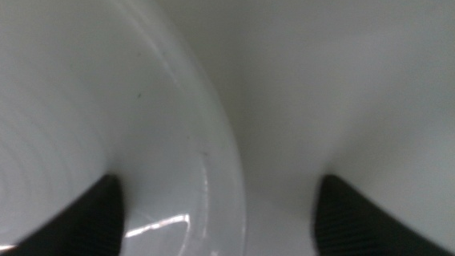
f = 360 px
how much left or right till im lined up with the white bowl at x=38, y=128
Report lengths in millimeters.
56 mm to the left
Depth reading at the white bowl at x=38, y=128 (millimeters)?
111 mm
